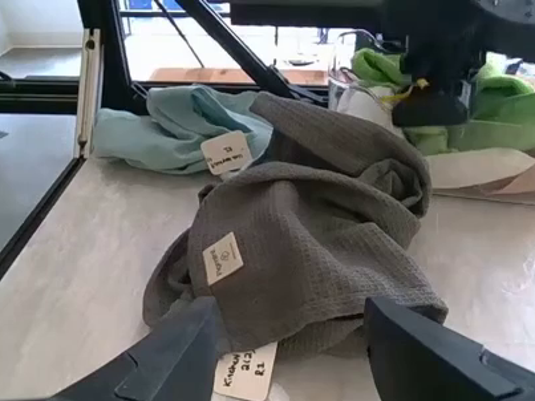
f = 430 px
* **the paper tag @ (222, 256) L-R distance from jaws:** Left by 3.3 centimetres
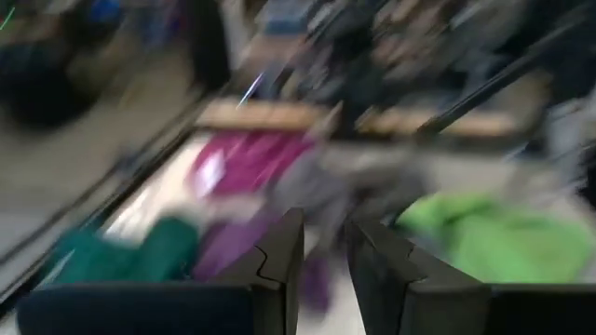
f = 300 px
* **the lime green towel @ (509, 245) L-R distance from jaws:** Right by 24.5 centimetres
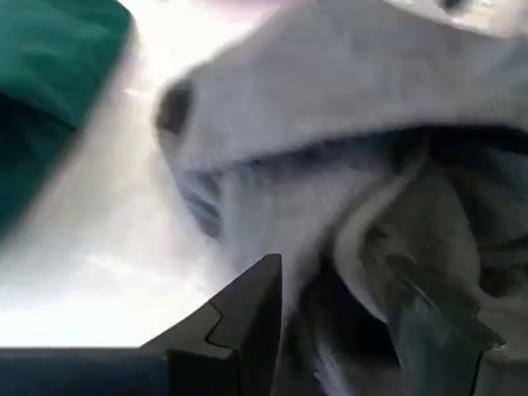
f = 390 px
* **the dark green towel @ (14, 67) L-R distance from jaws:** Left by 14.0 centimetres
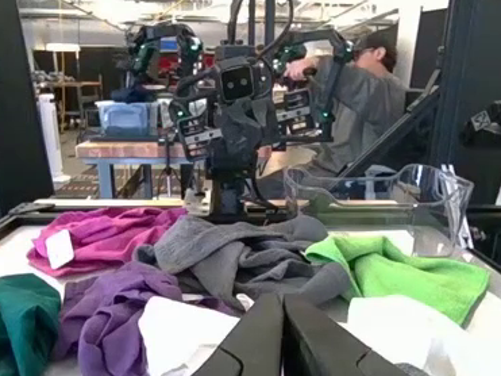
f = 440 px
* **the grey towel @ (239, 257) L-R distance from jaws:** Left by 1.8 centimetres
